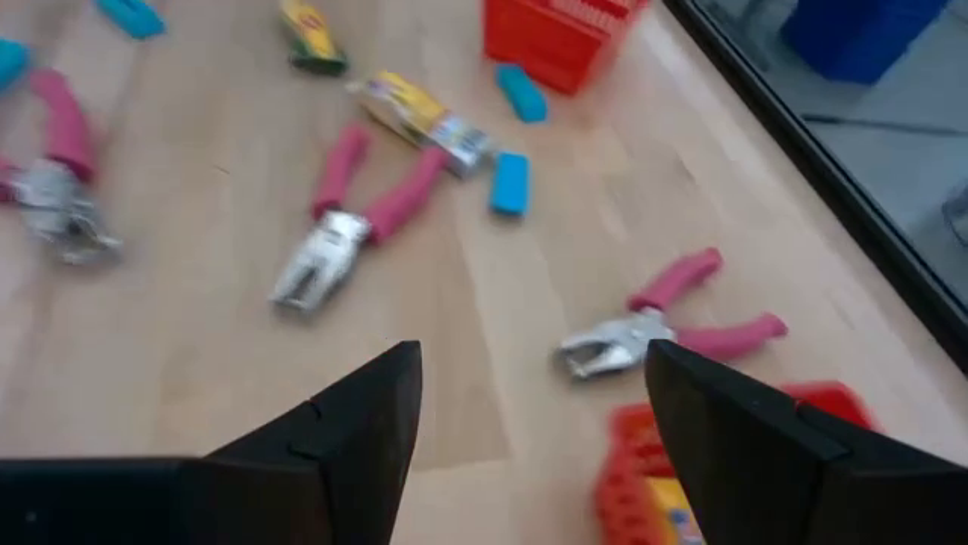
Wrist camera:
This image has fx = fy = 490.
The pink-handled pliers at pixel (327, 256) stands 1.6 centimeters high.
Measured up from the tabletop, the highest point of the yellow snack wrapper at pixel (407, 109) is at 2.4 centimeters.
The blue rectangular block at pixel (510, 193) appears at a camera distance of 29.3 centimeters.
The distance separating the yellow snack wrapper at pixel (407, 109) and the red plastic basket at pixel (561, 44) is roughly 13.7 centimeters.
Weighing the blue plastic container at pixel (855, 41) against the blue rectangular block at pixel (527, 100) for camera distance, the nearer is the blue rectangular block.
